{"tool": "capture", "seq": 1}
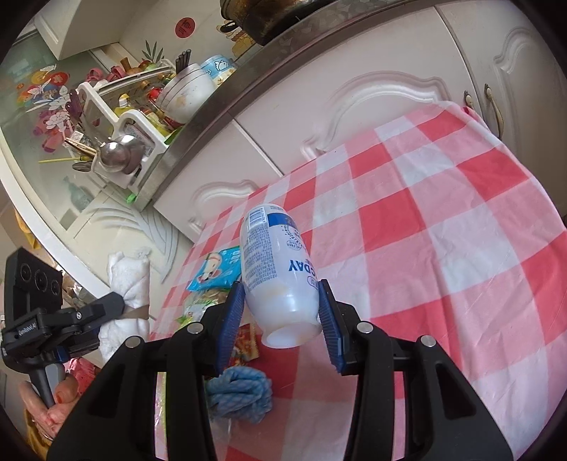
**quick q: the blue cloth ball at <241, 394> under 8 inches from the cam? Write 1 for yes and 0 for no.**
1

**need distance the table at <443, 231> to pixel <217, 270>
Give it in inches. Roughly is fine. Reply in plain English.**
About 10 inches.

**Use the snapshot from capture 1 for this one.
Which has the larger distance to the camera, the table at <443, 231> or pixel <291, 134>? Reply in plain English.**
Pixel <291, 134>.

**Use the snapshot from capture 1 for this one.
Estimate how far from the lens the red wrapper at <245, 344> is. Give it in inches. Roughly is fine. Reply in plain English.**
The camera is 7 inches from the red wrapper at <245, 344>.

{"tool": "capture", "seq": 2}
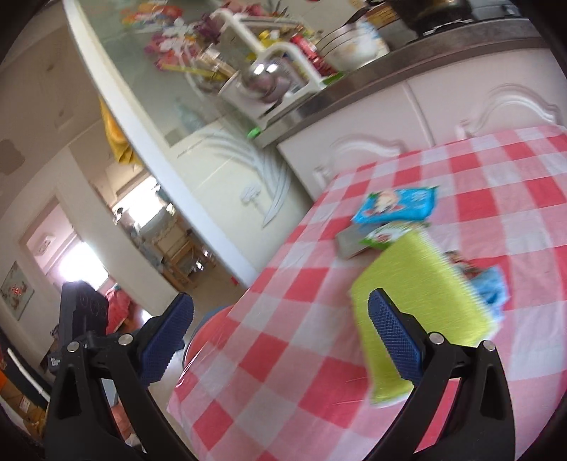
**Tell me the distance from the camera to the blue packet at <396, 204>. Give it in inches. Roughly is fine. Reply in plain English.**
10 inches from the camera.

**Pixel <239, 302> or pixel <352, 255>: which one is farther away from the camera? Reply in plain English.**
Pixel <239, 302> is more distant.

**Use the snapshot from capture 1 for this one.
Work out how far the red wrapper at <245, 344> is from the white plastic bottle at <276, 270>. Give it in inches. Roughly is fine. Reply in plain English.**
Somewhere around 4 inches.

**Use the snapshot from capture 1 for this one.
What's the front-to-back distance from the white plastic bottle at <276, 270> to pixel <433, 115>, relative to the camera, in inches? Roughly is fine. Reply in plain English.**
Pixel <433, 115> is farther by 4 inches.

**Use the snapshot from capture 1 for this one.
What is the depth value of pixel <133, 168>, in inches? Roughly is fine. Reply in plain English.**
17 inches.

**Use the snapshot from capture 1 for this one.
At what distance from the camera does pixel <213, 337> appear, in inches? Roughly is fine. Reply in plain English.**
The camera is 3 inches from pixel <213, 337>.

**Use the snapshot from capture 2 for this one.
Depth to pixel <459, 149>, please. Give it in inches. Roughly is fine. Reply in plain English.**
Approximately 10 inches.

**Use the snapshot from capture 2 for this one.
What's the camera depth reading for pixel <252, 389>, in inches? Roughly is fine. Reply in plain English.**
Close to 8 inches.

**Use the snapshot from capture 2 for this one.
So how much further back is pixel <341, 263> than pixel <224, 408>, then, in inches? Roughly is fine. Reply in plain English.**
Pixel <341, 263> sits 4 inches further back.

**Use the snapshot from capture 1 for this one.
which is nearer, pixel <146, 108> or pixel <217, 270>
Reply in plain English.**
Pixel <217, 270> is in front.

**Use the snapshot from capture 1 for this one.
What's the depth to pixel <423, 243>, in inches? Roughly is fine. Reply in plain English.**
It's 5 inches away.

